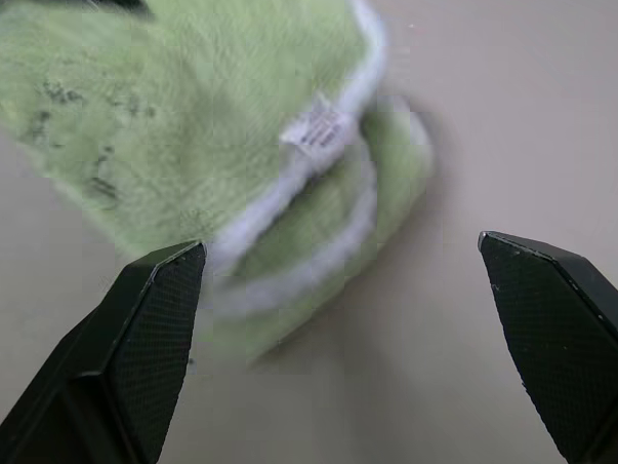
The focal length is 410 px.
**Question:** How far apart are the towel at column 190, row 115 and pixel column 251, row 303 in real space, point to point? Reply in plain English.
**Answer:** From the towel at column 190, row 115 to pixel column 251, row 303 it is 5.9 cm.

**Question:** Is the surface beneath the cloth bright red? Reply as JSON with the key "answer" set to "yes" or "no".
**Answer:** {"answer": "no"}

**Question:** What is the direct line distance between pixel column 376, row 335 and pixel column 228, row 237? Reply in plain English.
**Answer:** The Euclidean distance from pixel column 376, row 335 to pixel column 228, row 237 measures 6.9 cm.

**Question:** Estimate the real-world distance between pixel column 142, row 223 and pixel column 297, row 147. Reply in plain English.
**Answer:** Taking depth into account, pixel column 142, row 223 and pixel column 297, row 147 are 4.5 cm apart.

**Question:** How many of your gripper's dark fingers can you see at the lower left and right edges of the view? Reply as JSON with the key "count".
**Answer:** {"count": 2}

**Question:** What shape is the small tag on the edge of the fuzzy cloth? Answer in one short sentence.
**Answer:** The tag is roughly rectangular.

